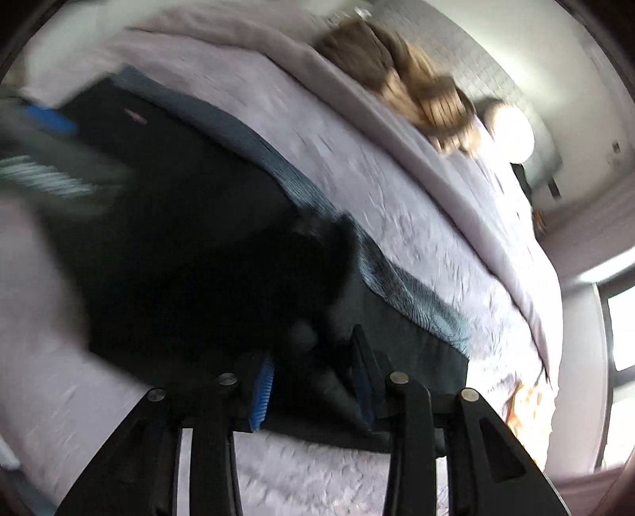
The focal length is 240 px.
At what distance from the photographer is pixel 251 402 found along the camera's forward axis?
0.065 m

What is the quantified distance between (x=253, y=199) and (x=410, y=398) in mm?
128

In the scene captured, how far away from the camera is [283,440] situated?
12.3cm

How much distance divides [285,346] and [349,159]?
171 mm

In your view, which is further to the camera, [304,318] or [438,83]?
[438,83]

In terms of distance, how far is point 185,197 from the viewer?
12.1cm

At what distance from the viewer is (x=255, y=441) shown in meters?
0.115

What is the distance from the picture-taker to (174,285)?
10.8 cm

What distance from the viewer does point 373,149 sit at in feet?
0.774

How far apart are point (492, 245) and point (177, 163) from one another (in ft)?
1.278

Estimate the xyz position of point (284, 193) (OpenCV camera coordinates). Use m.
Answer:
(-0.019, -0.048, 0.148)

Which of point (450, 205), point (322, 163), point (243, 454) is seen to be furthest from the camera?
point (450, 205)

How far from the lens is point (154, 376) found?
93 millimetres

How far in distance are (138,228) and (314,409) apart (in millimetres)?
138

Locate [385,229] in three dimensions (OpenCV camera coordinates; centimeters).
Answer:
(5.9, -3.3, 19.6)

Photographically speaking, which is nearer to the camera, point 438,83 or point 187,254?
point 187,254

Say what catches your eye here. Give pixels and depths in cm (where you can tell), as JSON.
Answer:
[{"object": "window", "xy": [623, 325]}, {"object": "pants", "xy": [198, 237], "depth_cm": 11.9}, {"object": "round white lamp", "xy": [512, 131]}]

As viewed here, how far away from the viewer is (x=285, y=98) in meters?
0.199
